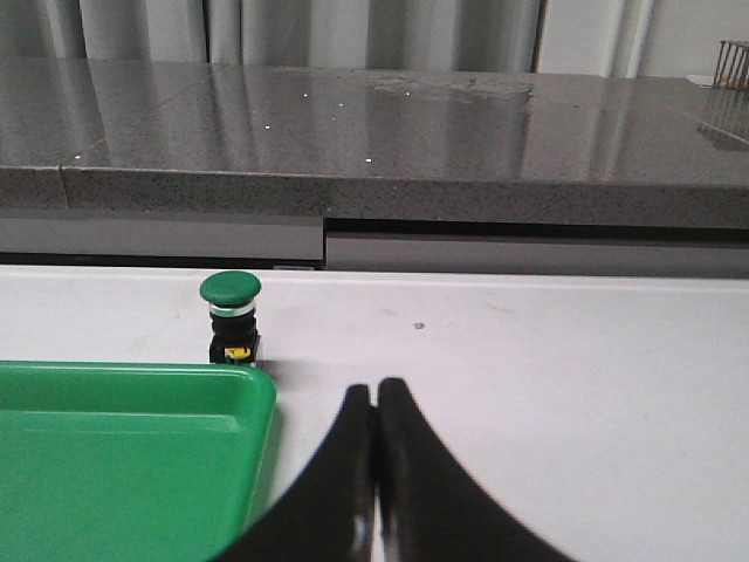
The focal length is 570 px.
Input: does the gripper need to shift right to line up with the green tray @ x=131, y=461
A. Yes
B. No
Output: B
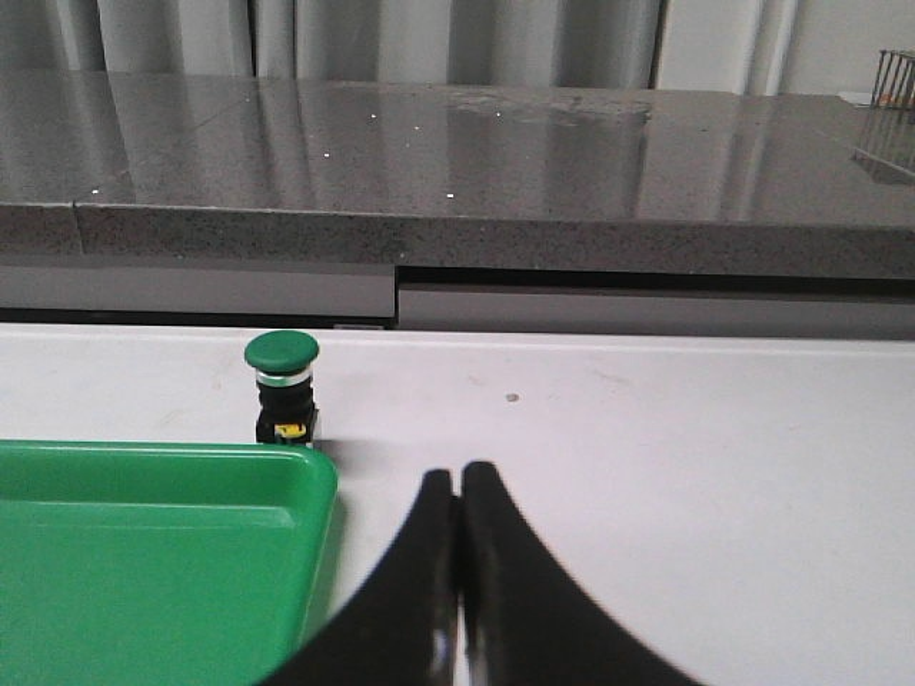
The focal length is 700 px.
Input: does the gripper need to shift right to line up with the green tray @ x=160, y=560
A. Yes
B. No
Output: B
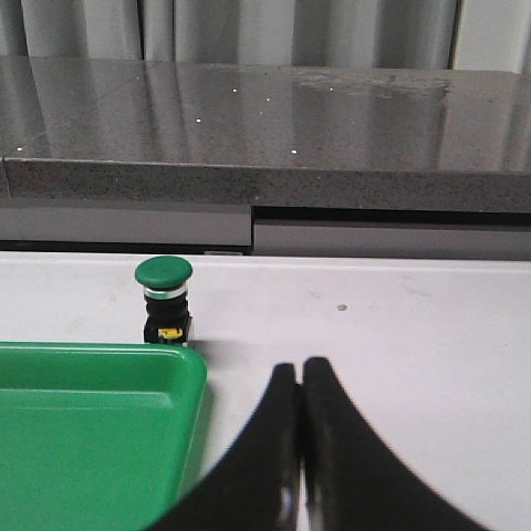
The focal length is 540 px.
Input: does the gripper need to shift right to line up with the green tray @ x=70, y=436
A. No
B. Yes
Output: A
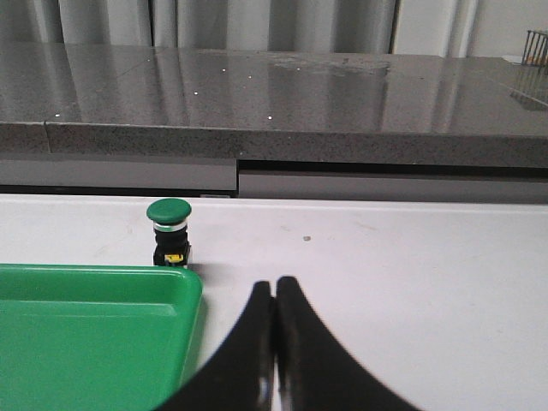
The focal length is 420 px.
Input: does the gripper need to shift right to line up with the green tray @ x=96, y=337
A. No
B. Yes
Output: A
